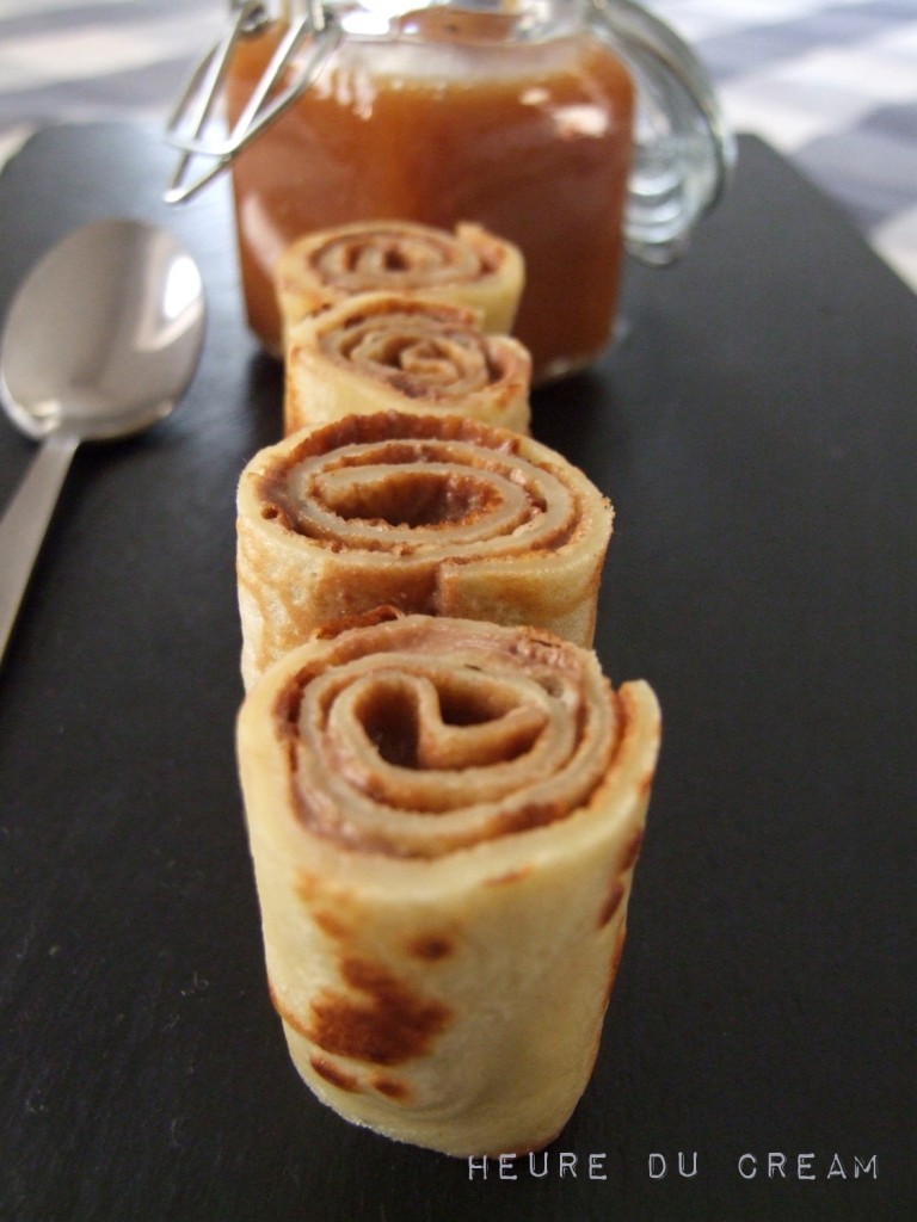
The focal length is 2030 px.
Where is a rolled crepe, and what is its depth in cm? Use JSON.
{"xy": [447, 869], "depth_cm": 18.8}
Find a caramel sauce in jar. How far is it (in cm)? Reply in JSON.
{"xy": [451, 162], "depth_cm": 32.0}
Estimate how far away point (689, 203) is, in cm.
37.9
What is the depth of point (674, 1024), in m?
0.235
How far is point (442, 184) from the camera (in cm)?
32.2
